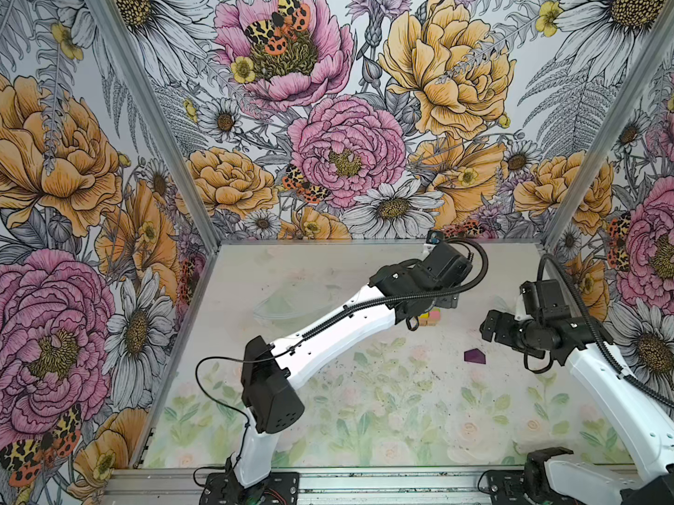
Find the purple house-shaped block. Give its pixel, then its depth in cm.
(472, 355), 96.2 cm
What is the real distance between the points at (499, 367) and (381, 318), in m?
0.567
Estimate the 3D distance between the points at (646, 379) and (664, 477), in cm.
58.0
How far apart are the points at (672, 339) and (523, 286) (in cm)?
42.5
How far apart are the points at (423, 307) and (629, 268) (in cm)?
68.1
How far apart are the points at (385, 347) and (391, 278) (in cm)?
47.6
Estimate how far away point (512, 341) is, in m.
0.715
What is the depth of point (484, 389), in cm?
90.1
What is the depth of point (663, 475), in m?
0.398
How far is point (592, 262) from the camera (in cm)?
104.8
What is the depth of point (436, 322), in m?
1.016
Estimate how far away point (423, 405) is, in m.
0.870
